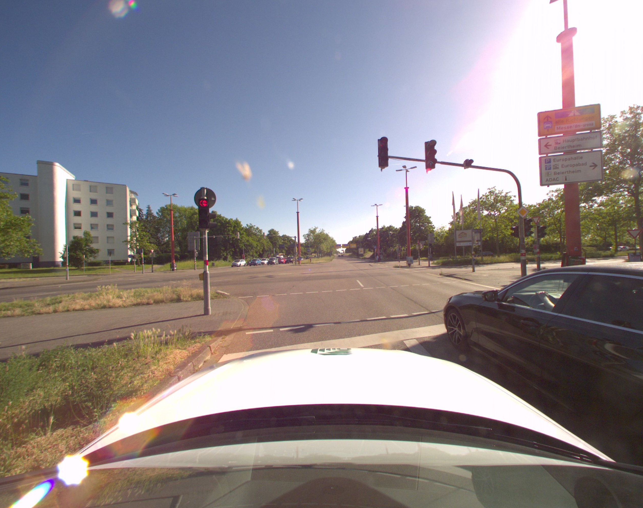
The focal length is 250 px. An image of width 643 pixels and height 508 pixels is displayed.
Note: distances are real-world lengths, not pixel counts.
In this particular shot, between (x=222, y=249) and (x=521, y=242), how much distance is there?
253 ft

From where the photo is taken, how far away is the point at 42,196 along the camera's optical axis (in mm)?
48840

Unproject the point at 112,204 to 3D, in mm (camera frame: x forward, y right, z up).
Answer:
(57183, -47069, 11092)

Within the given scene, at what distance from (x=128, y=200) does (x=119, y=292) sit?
216 ft

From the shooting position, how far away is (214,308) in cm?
779

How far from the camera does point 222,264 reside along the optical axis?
6498 centimetres

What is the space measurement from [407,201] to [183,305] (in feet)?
95.8

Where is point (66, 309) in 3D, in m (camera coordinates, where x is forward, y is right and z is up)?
(8.43, -8.45, -1.81)

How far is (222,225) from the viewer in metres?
65.6

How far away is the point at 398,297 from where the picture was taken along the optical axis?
354 inches

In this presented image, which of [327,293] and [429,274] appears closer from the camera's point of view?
[327,293]

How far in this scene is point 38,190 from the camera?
48734mm

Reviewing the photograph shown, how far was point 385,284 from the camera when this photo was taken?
1278 centimetres

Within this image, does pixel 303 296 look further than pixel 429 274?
No

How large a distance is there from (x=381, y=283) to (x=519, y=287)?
10650mm

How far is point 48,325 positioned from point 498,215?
43278 mm

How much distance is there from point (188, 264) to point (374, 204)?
1654 inches

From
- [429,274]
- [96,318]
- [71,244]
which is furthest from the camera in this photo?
[71,244]

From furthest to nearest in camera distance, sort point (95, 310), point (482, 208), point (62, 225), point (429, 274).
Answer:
point (62, 225), point (482, 208), point (429, 274), point (95, 310)

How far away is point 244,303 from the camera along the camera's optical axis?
8581 mm

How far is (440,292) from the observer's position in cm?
976

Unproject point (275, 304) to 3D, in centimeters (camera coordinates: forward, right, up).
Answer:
(819, -151, -166)

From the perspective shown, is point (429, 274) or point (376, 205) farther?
point (376, 205)
